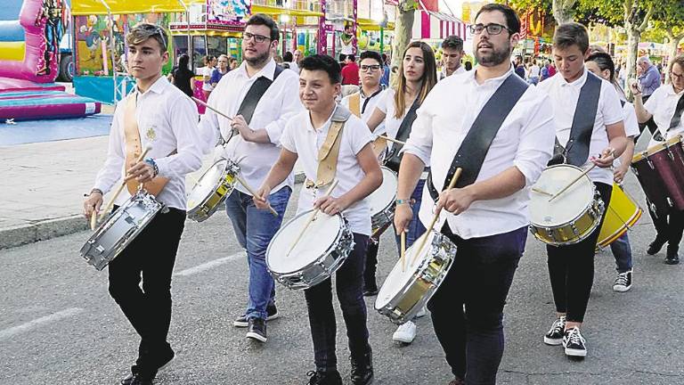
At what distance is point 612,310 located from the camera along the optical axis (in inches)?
228

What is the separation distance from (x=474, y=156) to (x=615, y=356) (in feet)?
7.02

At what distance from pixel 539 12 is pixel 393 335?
42570 mm

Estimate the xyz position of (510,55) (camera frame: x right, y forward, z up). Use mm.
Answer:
(694, 3467, 562)

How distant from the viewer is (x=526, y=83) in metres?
3.48

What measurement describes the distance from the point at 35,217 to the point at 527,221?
6.06m

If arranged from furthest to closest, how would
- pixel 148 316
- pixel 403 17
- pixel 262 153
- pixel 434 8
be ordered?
1. pixel 434 8
2. pixel 403 17
3. pixel 262 153
4. pixel 148 316

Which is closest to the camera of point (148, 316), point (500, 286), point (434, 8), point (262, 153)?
point (500, 286)

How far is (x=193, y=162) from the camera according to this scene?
13.3 ft

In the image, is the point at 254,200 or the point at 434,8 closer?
the point at 254,200

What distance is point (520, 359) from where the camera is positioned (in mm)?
4770

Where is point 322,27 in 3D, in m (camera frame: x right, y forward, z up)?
(-0.59, 26.12, 5.12)

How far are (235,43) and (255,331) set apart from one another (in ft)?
61.6

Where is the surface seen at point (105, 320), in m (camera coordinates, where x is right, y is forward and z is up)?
(-1.52, 5.41, -0.82)

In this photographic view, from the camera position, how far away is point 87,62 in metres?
22.6

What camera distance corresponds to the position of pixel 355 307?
13.5ft

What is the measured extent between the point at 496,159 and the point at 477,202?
19 cm

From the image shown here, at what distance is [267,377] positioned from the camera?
4441mm

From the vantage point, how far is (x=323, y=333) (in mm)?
4102

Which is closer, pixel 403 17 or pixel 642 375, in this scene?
pixel 642 375

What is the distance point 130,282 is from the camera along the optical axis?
412cm

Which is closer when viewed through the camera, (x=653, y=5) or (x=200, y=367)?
(x=200, y=367)

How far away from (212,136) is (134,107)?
1.05m
